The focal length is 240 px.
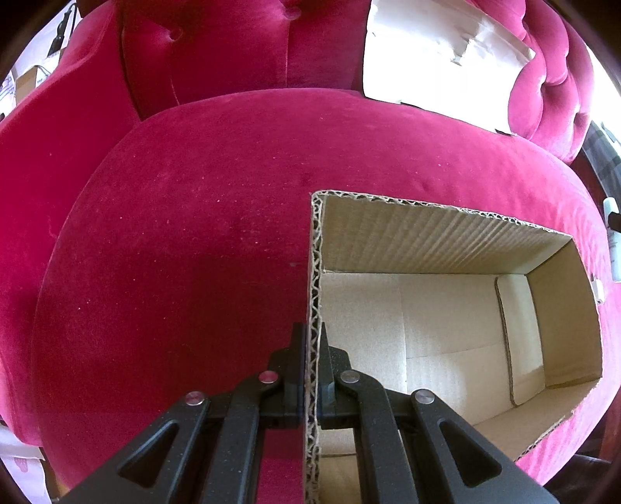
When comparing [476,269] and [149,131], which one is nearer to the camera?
[476,269]

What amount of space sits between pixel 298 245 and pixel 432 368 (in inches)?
4.53

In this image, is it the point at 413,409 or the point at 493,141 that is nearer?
the point at 413,409

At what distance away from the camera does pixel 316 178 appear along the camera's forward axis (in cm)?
18.3

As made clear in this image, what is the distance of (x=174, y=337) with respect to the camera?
0.125 m

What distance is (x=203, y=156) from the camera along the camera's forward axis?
19.9 centimetres

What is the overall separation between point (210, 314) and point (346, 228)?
9.2 cm

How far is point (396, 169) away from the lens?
192mm

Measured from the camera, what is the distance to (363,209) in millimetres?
98

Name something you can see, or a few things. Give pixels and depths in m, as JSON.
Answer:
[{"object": "cardboard box", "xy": [446, 341], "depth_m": 0.126}, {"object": "red velvet seat", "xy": [175, 252], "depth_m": 0.151}]

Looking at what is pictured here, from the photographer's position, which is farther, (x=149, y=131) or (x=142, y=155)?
(x=149, y=131)

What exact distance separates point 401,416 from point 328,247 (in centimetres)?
8.8

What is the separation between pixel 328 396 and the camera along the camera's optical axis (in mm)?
70

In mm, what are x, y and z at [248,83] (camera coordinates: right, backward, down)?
(-90, -281, -287)

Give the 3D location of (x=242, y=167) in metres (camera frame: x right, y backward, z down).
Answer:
(-0.055, -0.189, -0.087)

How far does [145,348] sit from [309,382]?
114 mm

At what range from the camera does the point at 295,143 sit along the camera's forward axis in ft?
0.671

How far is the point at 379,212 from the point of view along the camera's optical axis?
99 millimetres
